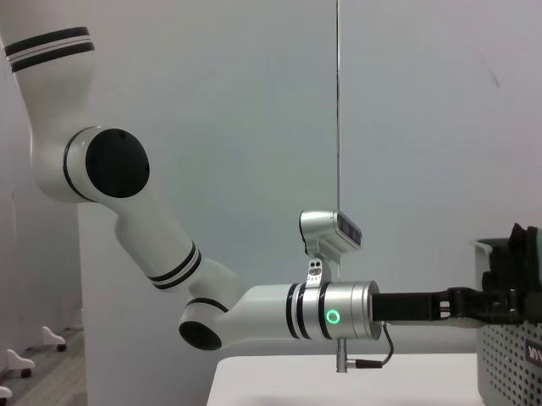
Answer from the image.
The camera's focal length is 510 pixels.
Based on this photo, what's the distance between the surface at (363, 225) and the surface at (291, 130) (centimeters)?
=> about 18.7 cm
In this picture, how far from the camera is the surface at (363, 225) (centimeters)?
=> about 80.6 cm
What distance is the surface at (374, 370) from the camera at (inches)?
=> about 29.4 in
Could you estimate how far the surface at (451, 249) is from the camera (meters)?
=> about 0.809 m
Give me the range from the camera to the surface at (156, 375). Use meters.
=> about 0.820 m
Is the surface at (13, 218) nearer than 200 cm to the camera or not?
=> no
